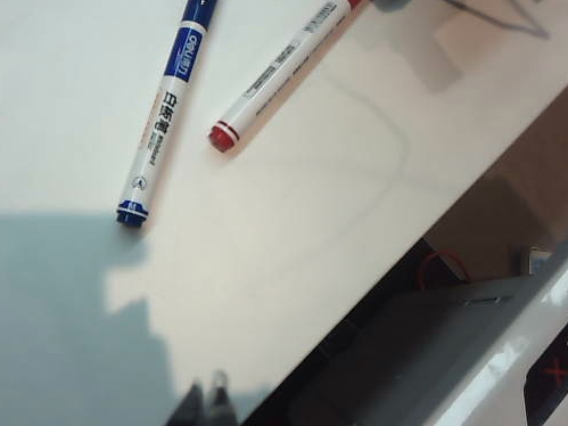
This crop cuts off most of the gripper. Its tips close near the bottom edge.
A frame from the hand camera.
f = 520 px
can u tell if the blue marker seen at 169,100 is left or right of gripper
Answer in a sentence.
Horizontally, the blue marker seen at 169,100 is offset from the gripper to the left.

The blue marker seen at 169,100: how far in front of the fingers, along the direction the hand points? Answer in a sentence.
Only counting the approach direction, the blue marker seen at 169,100 is forward of the fingertip plane by 19.5 cm.

